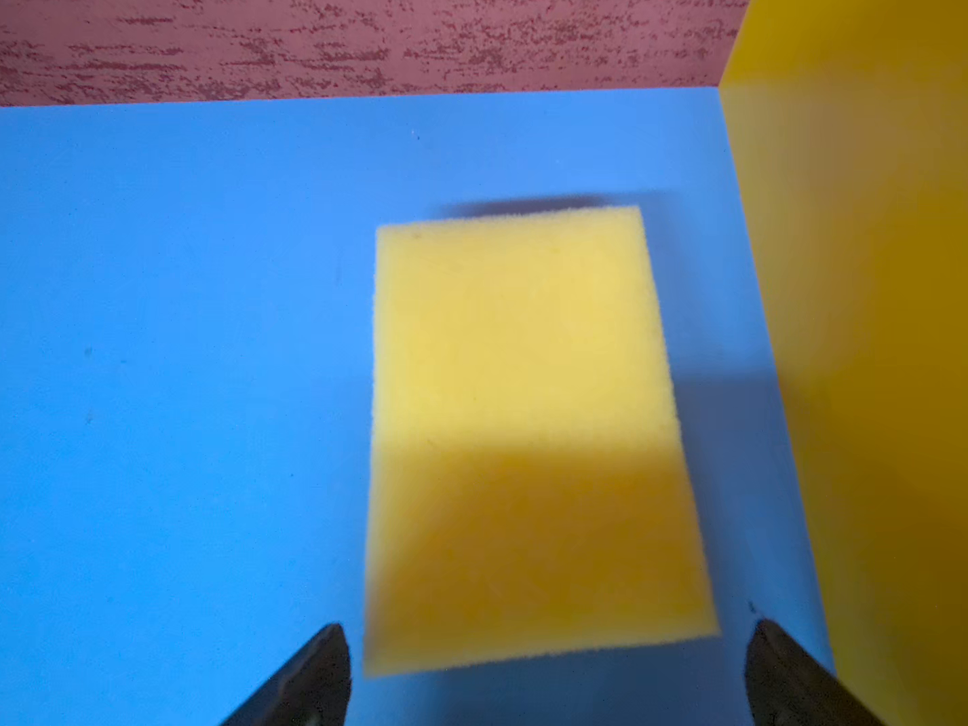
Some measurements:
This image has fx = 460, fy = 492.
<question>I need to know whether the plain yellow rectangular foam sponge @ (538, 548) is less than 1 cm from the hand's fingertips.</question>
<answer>Nope</answer>
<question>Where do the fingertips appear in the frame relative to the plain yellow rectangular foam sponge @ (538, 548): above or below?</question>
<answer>Below</answer>
